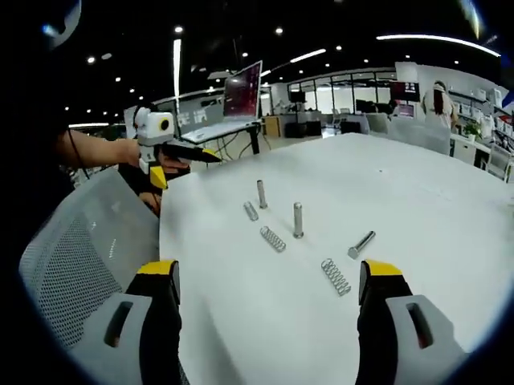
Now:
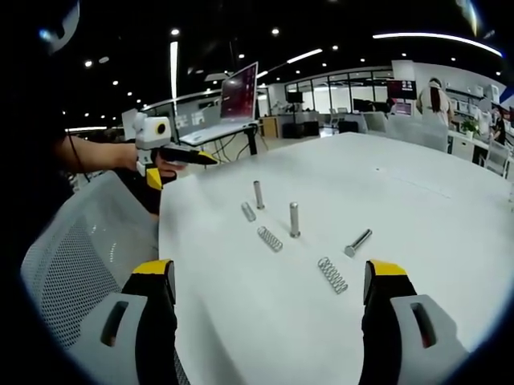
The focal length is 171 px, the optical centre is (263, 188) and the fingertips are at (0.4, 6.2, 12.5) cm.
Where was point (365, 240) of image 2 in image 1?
[369, 241]
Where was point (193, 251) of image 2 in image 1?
[195, 250]
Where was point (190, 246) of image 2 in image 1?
[193, 245]
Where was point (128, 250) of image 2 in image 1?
[127, 248]
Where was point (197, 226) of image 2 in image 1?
[200, 225]
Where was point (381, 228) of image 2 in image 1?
[384, 229]
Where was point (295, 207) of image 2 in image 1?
[299, 207]
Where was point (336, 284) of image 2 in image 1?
[339, 286]
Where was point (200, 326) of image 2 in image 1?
[201, 326]
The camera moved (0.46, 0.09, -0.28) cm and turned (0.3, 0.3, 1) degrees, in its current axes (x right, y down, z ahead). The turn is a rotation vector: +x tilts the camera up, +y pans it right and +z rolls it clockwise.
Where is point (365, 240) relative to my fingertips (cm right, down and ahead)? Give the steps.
Match in image 1: (369, 241)
Lens distortion: too large to triangulate
Estimated depth ≈ 21.8 cm
Right of the camera ≈ 15.5 cm
Down from the camera ≈ 7.8 cm
From the fingertips = (right, down, depth) − fingertips = (15.5, 7.8, 21.8) − (0.4, 6.2, 12.5) = (15.1, 1.6, 9.3) cm
If I closed now, would that point be between the fingertips? no
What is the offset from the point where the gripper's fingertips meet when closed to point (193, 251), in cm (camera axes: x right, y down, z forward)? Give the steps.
Match in image 1: (195, 250)
Lens distortion: too large to triangulate
Estimated depth ≈ 25.6 cm
Right of the camera ≈ -11.9 cm
Down from the camera ≈ 10.5 cm
From the fingertips = (right, down, depth) − fingertips = (-11.9, 10.5, 25.6) − (0.4, 6.2, 12.5) = (-12.3, 4.3, 13.1) cm
If I closed now, would that point be between the fingertips? no
